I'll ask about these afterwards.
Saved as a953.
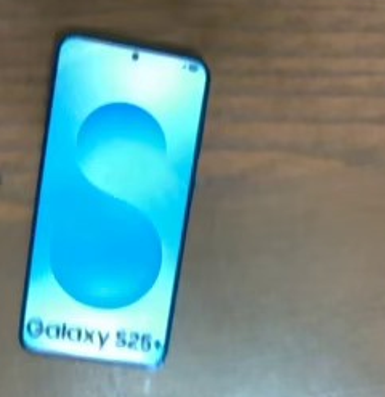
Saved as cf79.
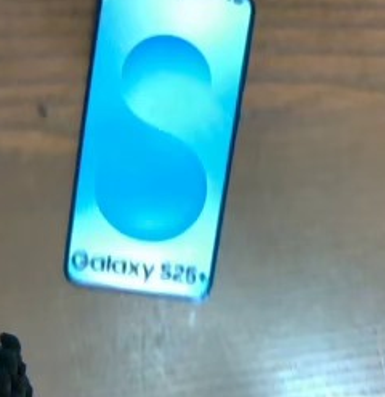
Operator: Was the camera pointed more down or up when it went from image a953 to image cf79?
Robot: down
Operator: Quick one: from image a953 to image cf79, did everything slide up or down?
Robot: up
